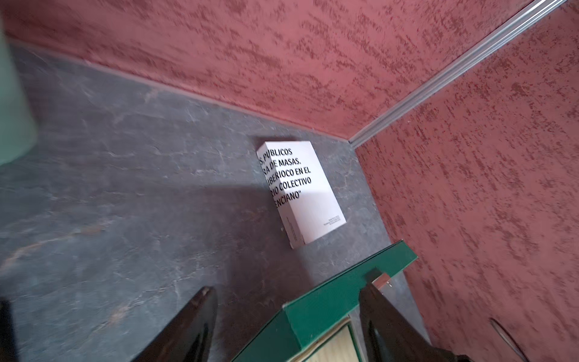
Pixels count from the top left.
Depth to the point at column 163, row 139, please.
0.353 m
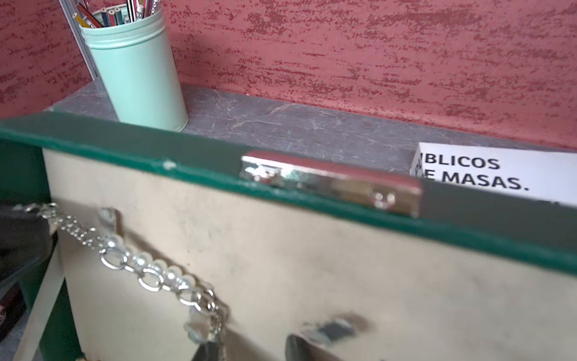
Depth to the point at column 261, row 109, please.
0.495 m
